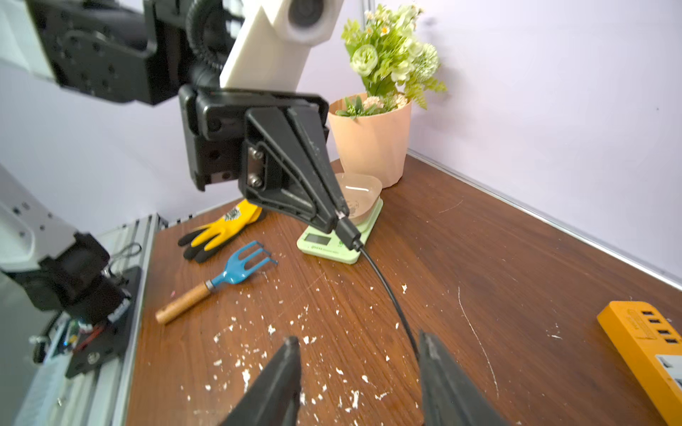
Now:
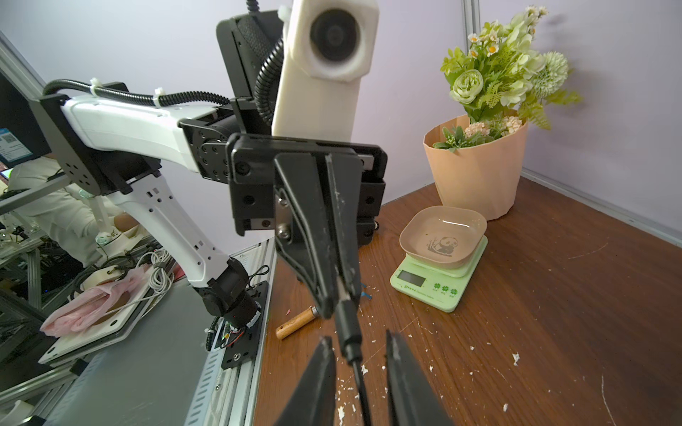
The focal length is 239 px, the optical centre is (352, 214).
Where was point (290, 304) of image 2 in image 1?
[176, 285]
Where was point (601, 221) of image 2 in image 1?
[458, 185]
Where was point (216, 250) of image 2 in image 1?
[54, 217]
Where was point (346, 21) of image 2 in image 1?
moved
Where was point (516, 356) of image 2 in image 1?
[404, 286]
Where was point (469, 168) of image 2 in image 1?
[367, 136]
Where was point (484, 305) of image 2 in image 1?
[380, 253]
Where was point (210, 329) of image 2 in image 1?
[40, 337]
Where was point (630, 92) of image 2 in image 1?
[475, 86]
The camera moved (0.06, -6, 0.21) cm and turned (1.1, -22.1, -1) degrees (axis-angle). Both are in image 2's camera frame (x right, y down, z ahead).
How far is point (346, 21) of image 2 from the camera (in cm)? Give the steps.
In image 1: it moved, so can't triangulate
Depth ≈ 10.9 cm
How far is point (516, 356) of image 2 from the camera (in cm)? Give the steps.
In image 1: (404, 286)
Lens distortion: small, but non-square pixels can throw off triangulation
Depth ≈ 32.1 cm
